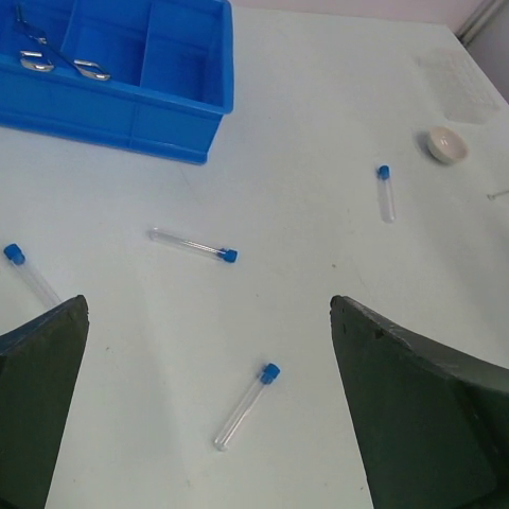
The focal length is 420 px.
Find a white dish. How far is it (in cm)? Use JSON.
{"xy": [448, 147], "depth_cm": 60.3}
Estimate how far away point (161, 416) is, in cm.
33.6
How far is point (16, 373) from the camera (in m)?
0.096
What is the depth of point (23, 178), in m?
0.399
